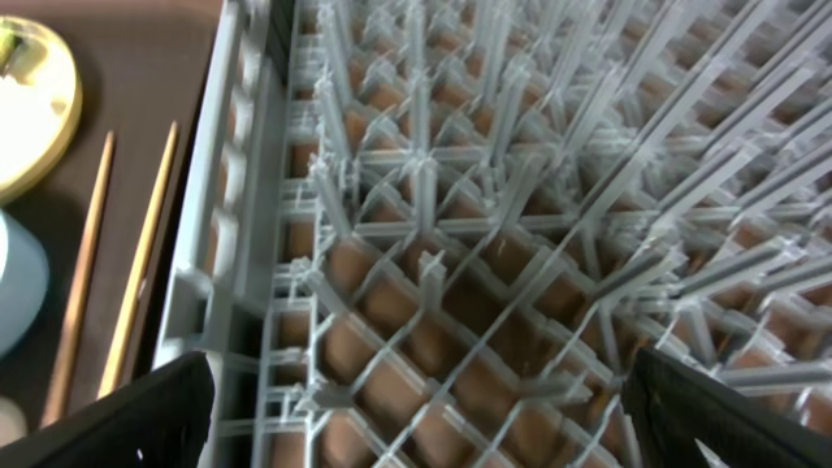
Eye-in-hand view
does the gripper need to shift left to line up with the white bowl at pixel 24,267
Yes
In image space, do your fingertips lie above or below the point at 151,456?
Above
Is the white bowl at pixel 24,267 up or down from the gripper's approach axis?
Down
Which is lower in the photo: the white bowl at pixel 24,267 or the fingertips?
The fingertips
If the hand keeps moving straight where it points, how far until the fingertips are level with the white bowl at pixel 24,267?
15.0 centimeters
